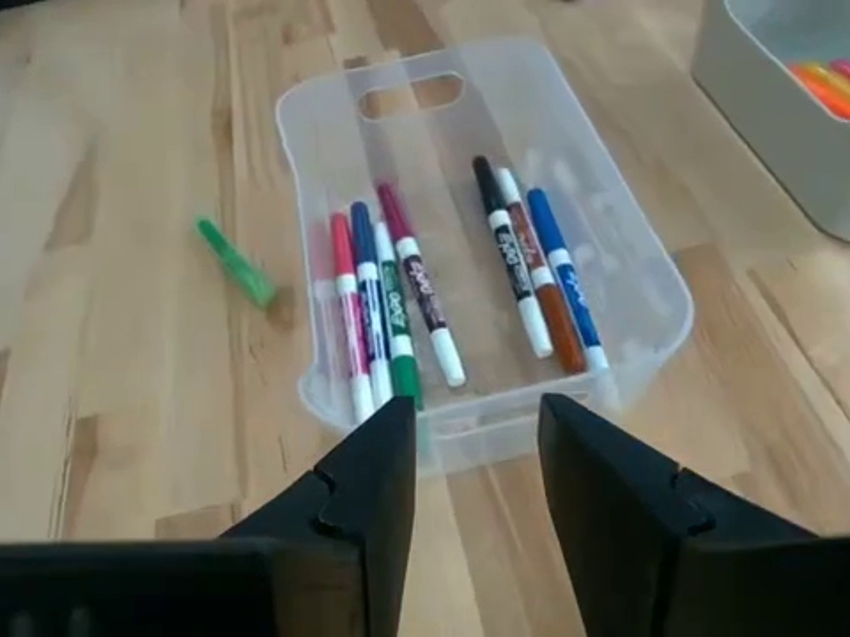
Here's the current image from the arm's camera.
Lining my fingers up with the green marker located at (x=238, y=268) takes a sideways move of 12.0 centimetres left.
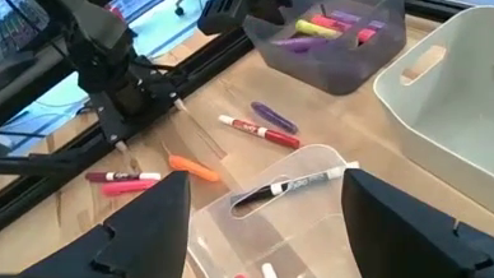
Lining my fingers up with the orange marker located at (x=200, y=171) takes a sideways move of 4.9 centimetres left.
